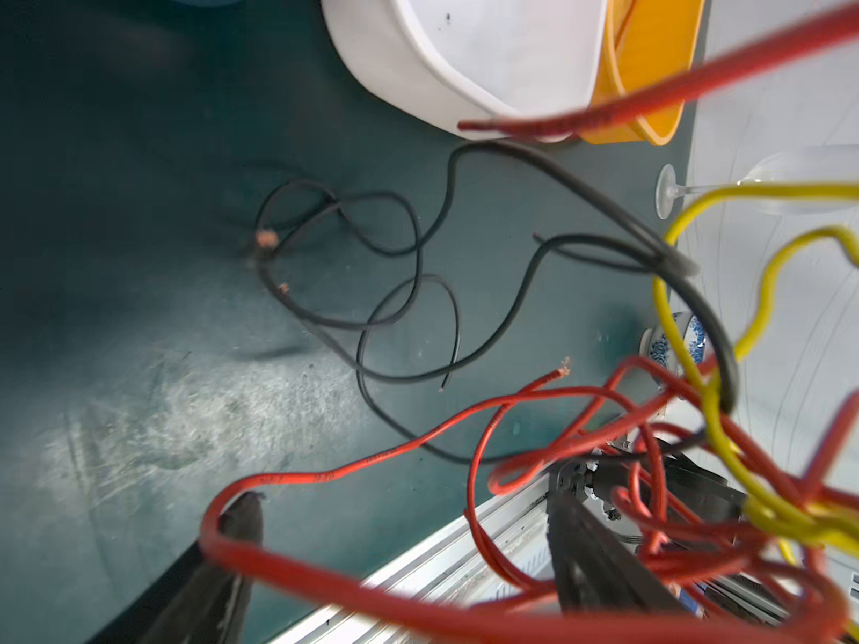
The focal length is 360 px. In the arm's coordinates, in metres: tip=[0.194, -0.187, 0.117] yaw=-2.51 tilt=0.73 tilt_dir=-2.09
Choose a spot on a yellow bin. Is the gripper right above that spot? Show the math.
Yellow bin: at (651, 32)
Spot straight below the gripper: (255, 385)
Error right in the picture ≈ 0.364 m
Error up in the picture ≈ 0.242 m
Picture right, in the arm's axes = (cos(yaw), sin(yaw)) = (cos(-2.51), sin(-2.51)) = (-0.807, -0.590)
Picture up, in the arm's axes = (-sin(yaw), cos(yaw)) = (0.590, -0.807)
Move = error right · picture right + error up · picture up = 0.364 · (-0.807, -0.590) + 0.242 · (0.590, -0.807) = (-0.151, -0.410) m
New position = tip + move = (0.194, -0.187) + (-0.151, -0.410) = (0.043, -0.597) m
Length of the move = √((-0.151)² + (-0.410)²) = 0.437 m
Lined up (within 0.02 m)? 0.437 ≥ 0.02, so no
